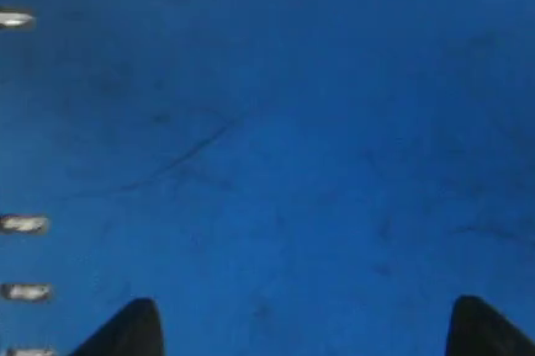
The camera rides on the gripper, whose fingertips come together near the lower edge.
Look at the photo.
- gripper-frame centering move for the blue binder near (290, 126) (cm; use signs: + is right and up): (-0.3, 2.8)
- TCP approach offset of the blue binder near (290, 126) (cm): 5.9
